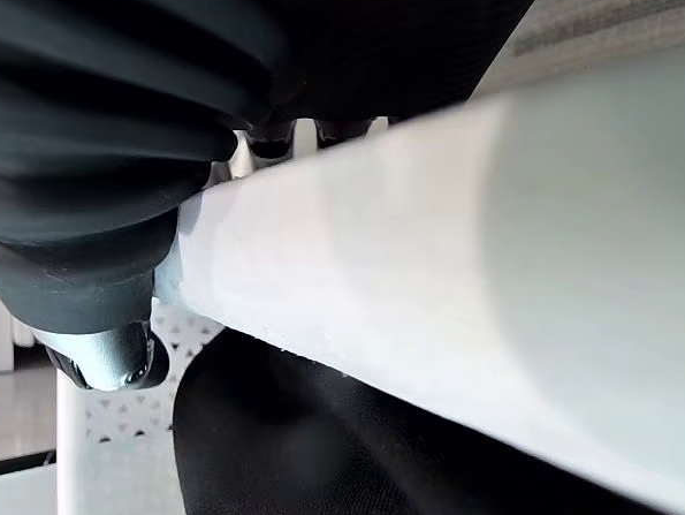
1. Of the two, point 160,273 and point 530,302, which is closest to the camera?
point 530,302
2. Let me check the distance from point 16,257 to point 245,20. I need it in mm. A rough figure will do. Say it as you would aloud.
sixty-three millimetres
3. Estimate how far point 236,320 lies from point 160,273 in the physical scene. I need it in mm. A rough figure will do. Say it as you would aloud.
twenty-nine millimetres
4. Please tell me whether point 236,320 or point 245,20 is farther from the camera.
point 236,320
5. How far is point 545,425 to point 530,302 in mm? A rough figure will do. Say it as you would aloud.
thirteen millimetres
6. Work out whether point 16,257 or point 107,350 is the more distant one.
point 107,350
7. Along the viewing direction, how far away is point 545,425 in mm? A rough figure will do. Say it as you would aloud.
thirty-seven millimetres
